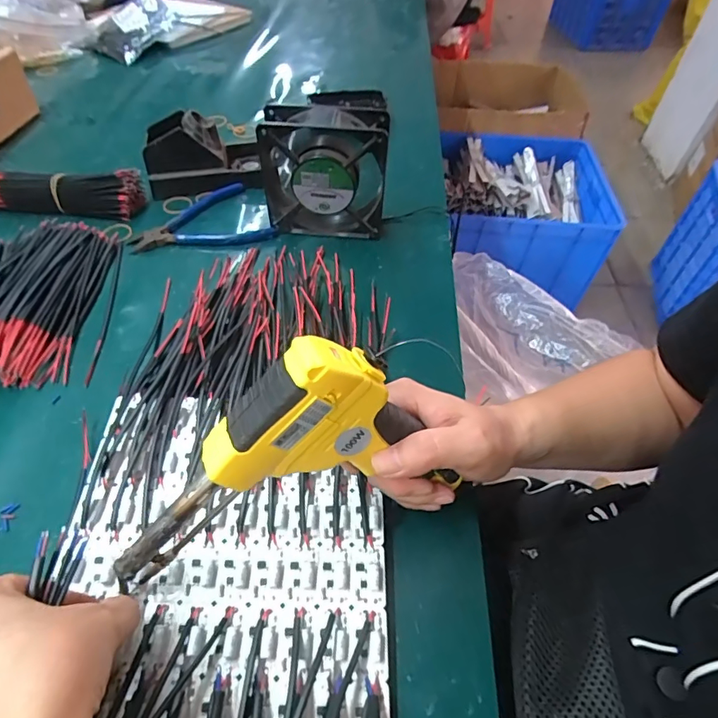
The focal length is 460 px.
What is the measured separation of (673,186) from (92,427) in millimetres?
2596

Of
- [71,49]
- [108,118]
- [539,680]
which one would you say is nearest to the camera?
[539,680]

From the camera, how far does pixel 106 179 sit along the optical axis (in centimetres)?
50.0

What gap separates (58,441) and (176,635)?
0.177m

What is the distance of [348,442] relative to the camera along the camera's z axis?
0.754ft

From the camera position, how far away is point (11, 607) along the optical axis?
0.172 m

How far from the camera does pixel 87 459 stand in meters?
0.321

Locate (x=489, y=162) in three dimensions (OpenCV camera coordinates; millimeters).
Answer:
(447, -678, 1643)

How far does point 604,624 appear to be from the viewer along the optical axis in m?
0.284

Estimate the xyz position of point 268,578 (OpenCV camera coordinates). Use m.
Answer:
(-0.054, 0.129, 0.269)

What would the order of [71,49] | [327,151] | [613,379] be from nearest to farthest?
[613,379] < [327,151] < [71,49]

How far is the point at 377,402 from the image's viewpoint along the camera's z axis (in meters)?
0.219

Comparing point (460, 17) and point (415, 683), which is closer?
point (415, 683)

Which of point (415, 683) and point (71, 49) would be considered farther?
point (71, 49)

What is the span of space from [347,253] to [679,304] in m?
1.475

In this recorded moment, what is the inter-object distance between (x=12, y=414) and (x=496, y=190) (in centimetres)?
144.3

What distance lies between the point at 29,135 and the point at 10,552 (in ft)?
2.026

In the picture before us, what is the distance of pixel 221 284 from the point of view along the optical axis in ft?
1.469

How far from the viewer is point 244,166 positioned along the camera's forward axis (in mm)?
590

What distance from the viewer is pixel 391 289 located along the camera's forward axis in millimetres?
454

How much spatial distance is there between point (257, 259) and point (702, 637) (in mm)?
433

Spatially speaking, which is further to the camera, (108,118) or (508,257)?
(508,257)

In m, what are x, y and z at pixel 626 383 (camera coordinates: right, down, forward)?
(0.204, 0.019, 0.365)
